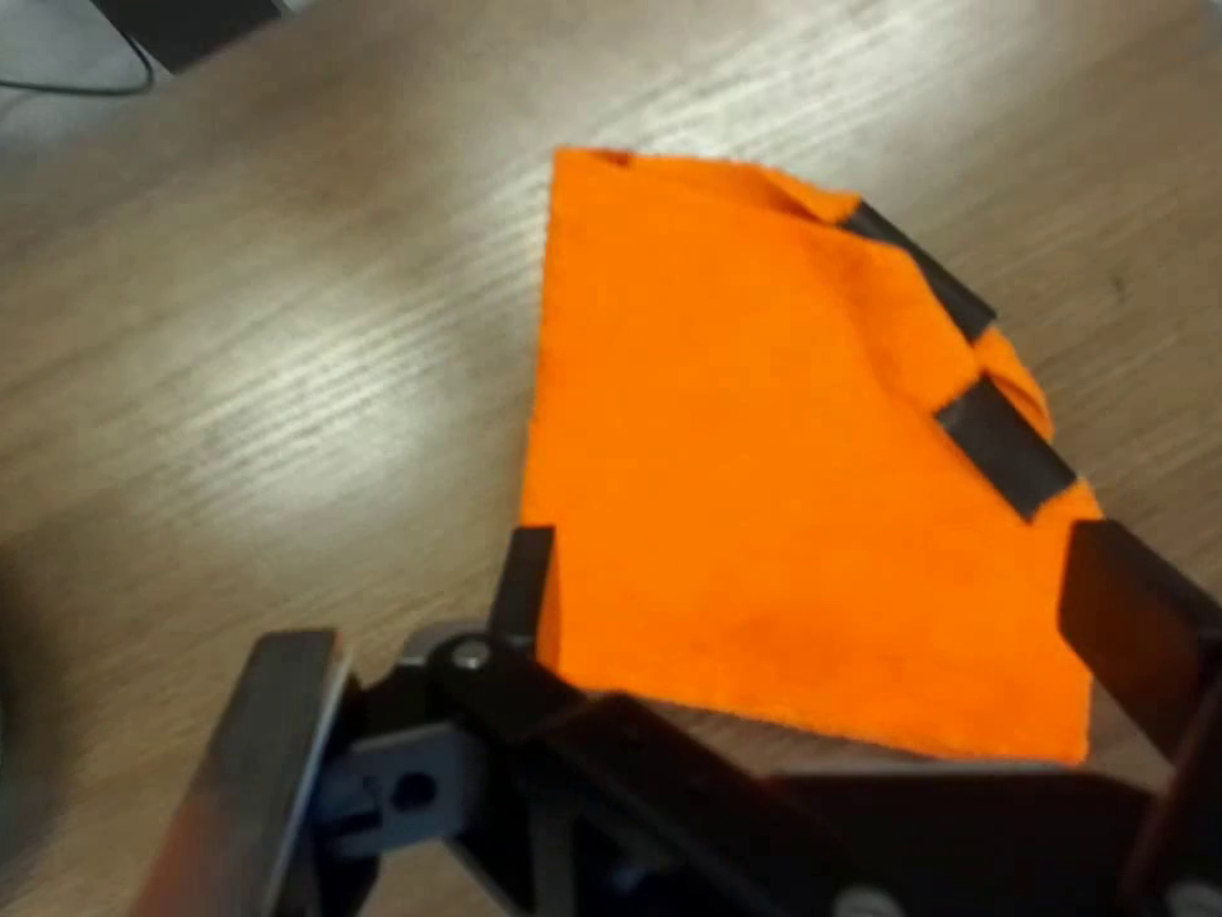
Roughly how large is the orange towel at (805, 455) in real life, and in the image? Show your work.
Physical size ≈ 16.3 cm
Edge pixels: (530, 423), (1091, 489)
Apparent size = √((1091 - 530)² + (489 - 423)²) = 565 px
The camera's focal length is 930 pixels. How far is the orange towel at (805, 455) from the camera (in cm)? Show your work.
Depth = focal length · physical size / apparent size = 930 · 16.3 / 565 = 26.8 cm
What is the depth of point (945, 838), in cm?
8.8
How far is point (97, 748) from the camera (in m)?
0.284
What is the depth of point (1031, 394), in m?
0.266
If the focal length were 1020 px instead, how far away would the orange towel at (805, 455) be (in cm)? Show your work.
Depth = focal length · physical size / apparent size = 1020 · 16.3 / 565 = 29.4 cm
